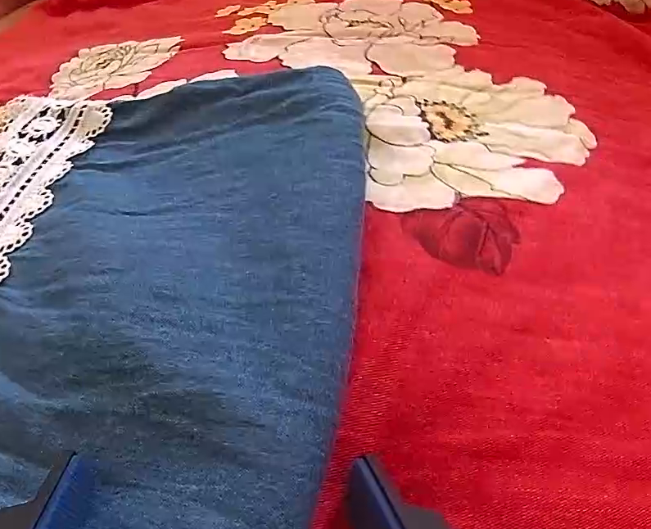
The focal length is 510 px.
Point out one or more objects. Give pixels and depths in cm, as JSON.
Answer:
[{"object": "blue denim pants", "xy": [156, 323], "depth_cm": 13.8}, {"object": "red floral blanket", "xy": [590, 373], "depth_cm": 12.8}]

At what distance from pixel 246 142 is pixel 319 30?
18.5 centimetres

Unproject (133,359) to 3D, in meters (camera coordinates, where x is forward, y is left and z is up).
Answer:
(0.131, 0.053, -0.026)

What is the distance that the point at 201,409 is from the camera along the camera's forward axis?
4.77 inches

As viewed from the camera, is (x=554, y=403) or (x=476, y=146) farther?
(x=476, y=146)

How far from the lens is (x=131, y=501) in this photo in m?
0.105

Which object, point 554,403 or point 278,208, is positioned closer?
point 554,403

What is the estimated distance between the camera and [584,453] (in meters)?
0.111

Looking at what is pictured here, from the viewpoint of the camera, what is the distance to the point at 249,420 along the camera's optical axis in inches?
4.65

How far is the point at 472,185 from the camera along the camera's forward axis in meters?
0.194

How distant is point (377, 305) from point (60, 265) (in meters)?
0.105

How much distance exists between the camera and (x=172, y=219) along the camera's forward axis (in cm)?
16.6

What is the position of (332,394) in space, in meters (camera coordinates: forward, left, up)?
(0.122, -0.002, -0.032)

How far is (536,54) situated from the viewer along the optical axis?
29.8 cm

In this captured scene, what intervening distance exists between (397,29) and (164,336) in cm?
28.9

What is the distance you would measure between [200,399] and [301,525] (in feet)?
0.140

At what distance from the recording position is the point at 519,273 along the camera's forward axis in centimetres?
15.8

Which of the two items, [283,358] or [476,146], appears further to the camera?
[476,146]
